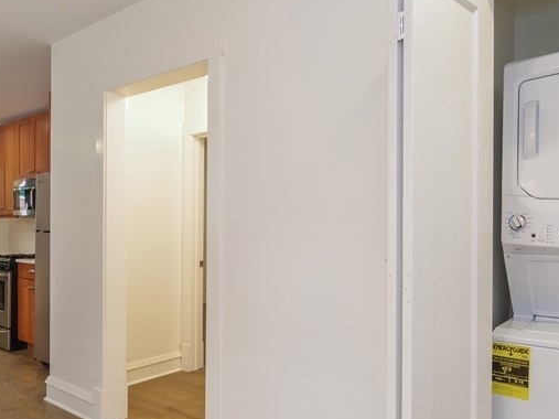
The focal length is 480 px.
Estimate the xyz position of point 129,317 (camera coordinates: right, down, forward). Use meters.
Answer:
(-1.19, 0.87, 3.91)

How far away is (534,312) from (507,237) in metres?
0.40

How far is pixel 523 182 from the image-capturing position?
1.87 m

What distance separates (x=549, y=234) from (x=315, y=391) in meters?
1.14

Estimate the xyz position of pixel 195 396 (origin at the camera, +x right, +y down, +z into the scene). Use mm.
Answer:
(-610, 1391, 3554)

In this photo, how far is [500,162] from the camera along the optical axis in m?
2.06

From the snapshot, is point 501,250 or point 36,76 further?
point 36,76

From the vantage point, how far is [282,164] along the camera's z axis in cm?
212

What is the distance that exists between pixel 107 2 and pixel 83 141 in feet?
2.96

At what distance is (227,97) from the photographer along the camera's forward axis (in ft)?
7.78

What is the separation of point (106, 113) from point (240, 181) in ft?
4.30

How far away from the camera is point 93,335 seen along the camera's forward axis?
10.4 feet

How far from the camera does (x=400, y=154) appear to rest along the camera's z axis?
129cm

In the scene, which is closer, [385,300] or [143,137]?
[385,300]

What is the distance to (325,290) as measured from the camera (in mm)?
1949

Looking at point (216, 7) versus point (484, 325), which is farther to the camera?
point (216, 7)

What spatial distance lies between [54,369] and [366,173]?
9.50 ft

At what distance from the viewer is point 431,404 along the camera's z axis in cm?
133

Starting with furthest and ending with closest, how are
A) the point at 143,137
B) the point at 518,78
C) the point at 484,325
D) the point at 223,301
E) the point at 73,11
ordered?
1. the point at 143,137
2. the point at 73,11
3. the point at 223,301
4. the point at 518,78
5. the point at 484,325

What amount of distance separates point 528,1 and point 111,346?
10.2 feet

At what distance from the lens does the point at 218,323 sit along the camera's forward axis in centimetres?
234

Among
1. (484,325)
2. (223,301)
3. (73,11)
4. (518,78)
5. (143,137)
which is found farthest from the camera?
(143,137)

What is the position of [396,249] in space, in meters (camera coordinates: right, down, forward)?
(0.32, 0.11, 1.26)
